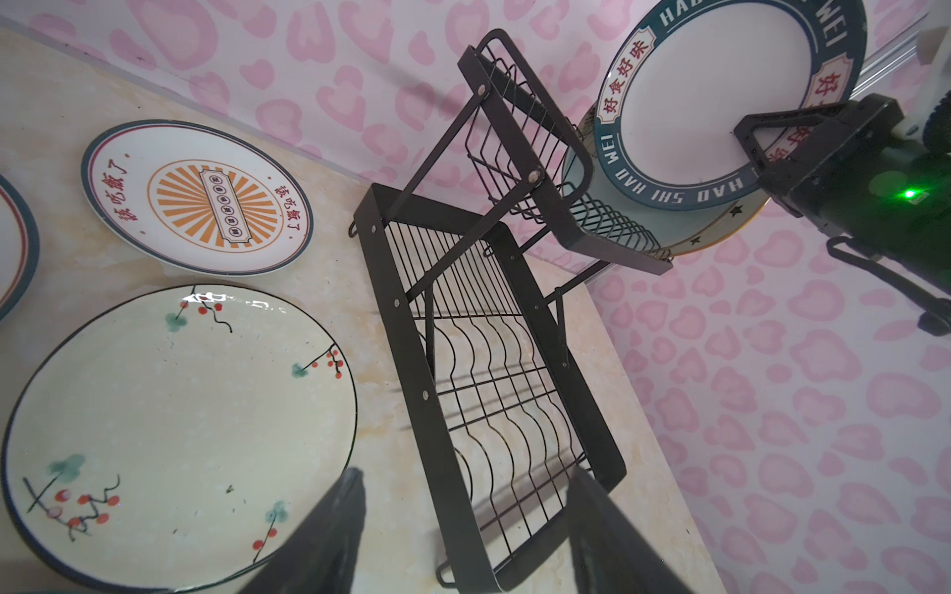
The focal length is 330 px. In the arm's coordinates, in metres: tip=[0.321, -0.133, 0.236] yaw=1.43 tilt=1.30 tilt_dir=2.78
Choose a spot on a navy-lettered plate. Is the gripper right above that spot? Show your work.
Navy-lettered plate: at (711, 60)
Going straight down, the gripper lands at: (251, 574)
Offset right in the image ≈ 0.179 m
Offset up in the image ≈ 0.338 m
Image right, in the arm's axes = (cos(yaw), sin(yaw)) = (cos(1.43), sin(1.43)) = (0.140, 0.990)
Image up, in the arm's axes = (-sin(yaw), cos(yaw)) = (-0.990, 0.140)
Move = offset right * image right + offset up * image up = 0.179 * (0.140, 0.990) + 0.338 * (-0.990, 0.140) = (-0.310, 0.225) m
New position = tip + move = (0.321, -0.133) + (-0.310, 0.225) = (0.011, 0.092) m
Length of the move = sqrt((-0.310)^2 + 0.225^2) = 0.383 m
Lined up (within 0.02 m)? 0.383 >= 0.02, so no
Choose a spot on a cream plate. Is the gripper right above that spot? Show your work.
Cream plate: at (186, 190)
Going straight down, the gripper lands at: (251, 574)
Offset right in the image ≈ -0.165 m
Offset up in the image ≈ 0.268 m
Image right, in the arm's axes = (cos(yaw), sin(yaw)) = (cos(1.43), sin(1.43)) = (0.140, 0.990)
Image up, in the arm's axes = (-sin(yaw), cos(yaw)) = (-0.990, 0.140)
Move = offset right * image right + offset up * image up = -0.165 * (0.140, 0.990) + 0.268 * (-0.990, 0.140) = (-0.288, -0.126) m
New position = tip + move = (0.321, -0.133) + (-0.288, -0.126) = (0.033, -0.259) m
Length of the move = sqrt((-0.288)^2 + (-0.126)^2) = 0.314 m
Lined up (within 0.02 m)? 0.314 >= 0.02, so no
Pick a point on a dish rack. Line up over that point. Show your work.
Dish rack: at (506, 419)
Going straight down, the gripper lands at: (251, 574)
Offset right in the image ≈ 0.252 m
Offset up in the image ≈ 0.165 m
Image right, in the arm's axes = (cos(yaw), sin(yaw)) = (cos(1.43), sin(1.43)) = (0.140, 0.990)
Image up, in the arm's axes = (-sin(yaw), cos(yaw)) = (-0.990, 0.140)
Move = offset right * image right + offset up * image up = 0.252 * (0.140, 0.990) + 0.165 * (-0.990, 0.140) = (-0.128, 0.273) m
New position = tip + move = (0.321, -0.133) + (-0.128, 0.273) = (0.193, 0.140) m
Length of the move = sqrt((-0.128)^2 + 0.273^2) = 0.302 m
Lined up to begin with (within 0.02 m)? 0.302 >= 0.02, so no
